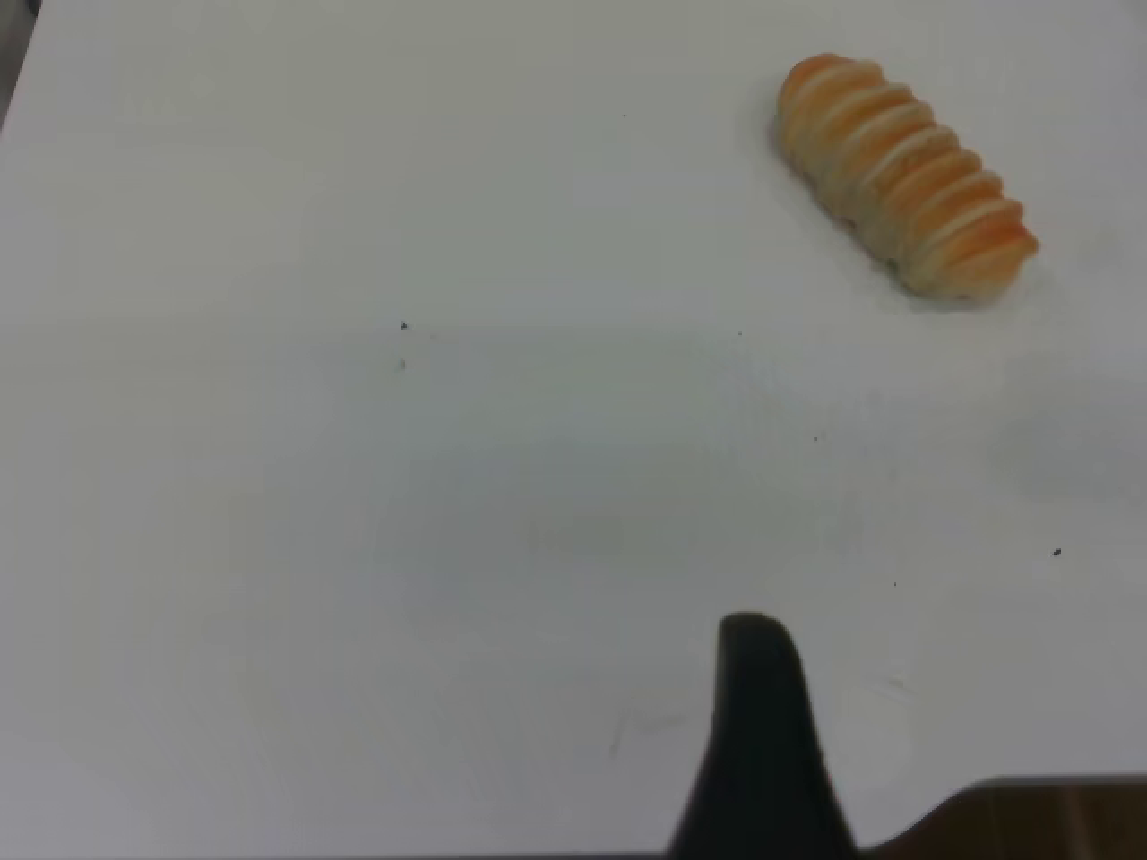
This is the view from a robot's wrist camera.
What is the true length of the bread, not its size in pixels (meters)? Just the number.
0.147
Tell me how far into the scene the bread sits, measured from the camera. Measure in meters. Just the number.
0.495
